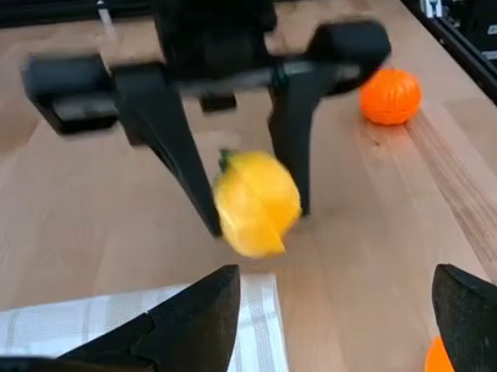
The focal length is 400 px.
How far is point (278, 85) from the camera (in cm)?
21.2
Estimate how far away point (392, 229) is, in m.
0.262
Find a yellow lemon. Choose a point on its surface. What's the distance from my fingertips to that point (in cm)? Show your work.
Where the fingertips would meet: pixel (331, 286), depth ≈ 11.0 cm
Yellow lemon: pixel (257, 195), depth ≈ 18.7 cm
Forward = object depth − fingertip depth = 18.7 − 11.0 = 7.7 cm
Right of the fingertips ≈ -2.8 cm
Down from the fingertips ≈ -2.9 cm
Straight-line distance = √(forward² + right² + down²) = √(7.7² + (-2.8)² + (-2.9)²) = 8.7 cm
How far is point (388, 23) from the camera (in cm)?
50.2
